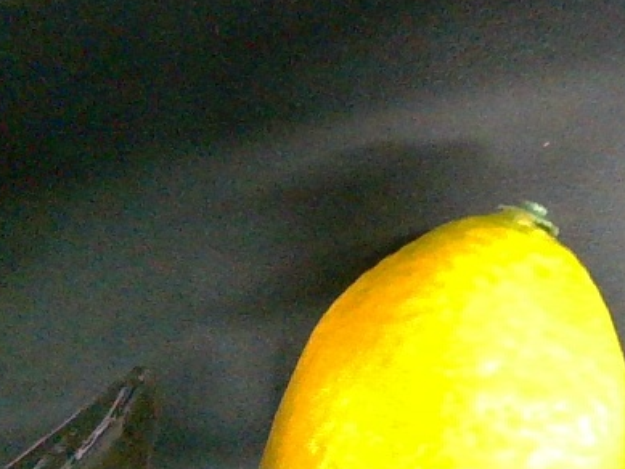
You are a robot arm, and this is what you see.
| fingertip move to the dark tray at (x=330, y=47) | Left: 0.014 metres; up: 0.042 metres; forward: 0.049 metres |
| fingertip-to-lemon at (x=450, y=418) distance | 0.024 metres |
